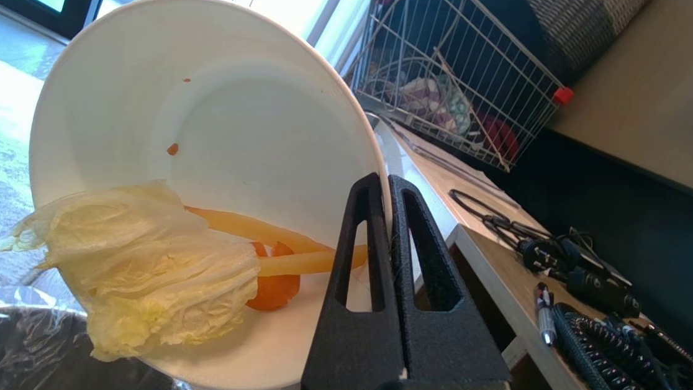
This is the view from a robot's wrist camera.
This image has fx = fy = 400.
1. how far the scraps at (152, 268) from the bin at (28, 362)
0.159 m
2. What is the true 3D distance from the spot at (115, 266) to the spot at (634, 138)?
0.948 m
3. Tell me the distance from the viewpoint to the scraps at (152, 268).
0.149 m
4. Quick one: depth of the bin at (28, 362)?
0.235 m
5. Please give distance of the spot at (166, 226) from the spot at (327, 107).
0.076 m
